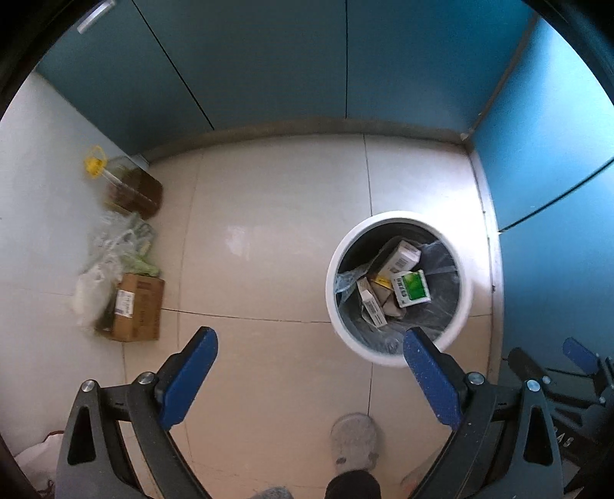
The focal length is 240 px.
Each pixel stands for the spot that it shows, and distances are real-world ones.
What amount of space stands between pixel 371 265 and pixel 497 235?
39.4 cm

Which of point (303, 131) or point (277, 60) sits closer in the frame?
point (277, 60)

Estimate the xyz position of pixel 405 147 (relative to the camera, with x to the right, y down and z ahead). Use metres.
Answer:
(0.316, -0.372, 0.666)

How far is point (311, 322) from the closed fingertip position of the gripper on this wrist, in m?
0.48

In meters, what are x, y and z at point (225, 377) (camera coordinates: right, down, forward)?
(-0.239, 0.336, 0.577)

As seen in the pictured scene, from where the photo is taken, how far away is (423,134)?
1.994ft

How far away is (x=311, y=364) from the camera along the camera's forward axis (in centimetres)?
56.8

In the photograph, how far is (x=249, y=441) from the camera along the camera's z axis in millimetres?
530

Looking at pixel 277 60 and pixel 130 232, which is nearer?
pixel 277 60

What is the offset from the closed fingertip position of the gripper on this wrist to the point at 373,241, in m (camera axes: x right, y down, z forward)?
(0.114, -0.068, 0.273)

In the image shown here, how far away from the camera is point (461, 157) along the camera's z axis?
64.0 cm

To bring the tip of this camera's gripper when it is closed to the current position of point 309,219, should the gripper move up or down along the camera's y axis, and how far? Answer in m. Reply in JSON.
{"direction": "up", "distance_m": 0.148}

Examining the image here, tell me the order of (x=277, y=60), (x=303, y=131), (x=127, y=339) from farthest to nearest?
(x=303, y=131), (x=127, y=339), (x=277, y=60)

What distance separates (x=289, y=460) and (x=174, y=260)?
0.72 meters

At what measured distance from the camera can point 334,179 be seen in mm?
661

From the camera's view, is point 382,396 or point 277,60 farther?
point 382,396

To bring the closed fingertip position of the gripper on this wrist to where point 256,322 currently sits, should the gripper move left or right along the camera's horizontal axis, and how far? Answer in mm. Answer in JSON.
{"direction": "left", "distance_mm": 142}

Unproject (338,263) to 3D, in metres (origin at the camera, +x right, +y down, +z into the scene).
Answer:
(0.045, 0.006, 0.362)

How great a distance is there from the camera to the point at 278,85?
46.5 cm

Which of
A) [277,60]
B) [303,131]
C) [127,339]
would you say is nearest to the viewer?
[277,60]

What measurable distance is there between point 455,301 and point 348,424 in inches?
16.42

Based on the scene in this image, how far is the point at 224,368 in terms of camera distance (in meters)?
0.58

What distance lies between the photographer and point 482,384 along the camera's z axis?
61 mm

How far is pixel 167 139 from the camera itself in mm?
630

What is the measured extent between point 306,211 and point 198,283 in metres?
0.38

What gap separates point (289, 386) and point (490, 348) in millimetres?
590

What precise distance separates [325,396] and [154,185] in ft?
2.90
